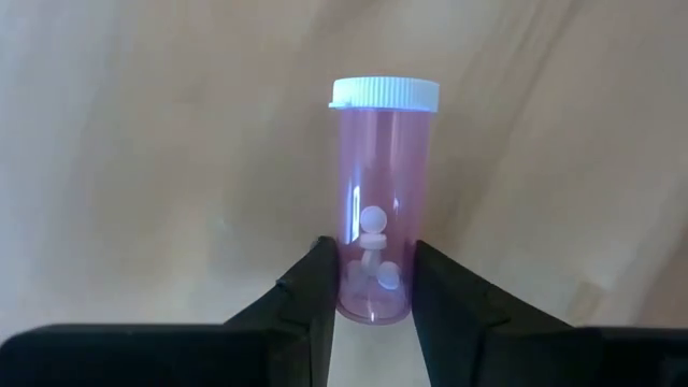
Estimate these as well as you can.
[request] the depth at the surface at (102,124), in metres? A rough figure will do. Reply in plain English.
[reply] The camera sees the surface at (102,124) at a depth of 0.10 metres.
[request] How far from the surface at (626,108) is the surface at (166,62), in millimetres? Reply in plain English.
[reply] Between the surface at (166,62) and the surface at (626,108), the distance is 152 millimetres.
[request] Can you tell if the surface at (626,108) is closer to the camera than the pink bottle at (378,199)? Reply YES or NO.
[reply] NO
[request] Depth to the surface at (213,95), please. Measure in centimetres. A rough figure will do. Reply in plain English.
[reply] The camera sees the surface at (213,95) at a depth of 10 centimetres.
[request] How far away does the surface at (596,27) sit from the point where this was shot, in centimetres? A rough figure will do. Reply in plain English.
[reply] The surface at (596,27) appears at a camera distance of 11 centimetres.
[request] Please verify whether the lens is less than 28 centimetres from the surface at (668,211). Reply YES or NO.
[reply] YES
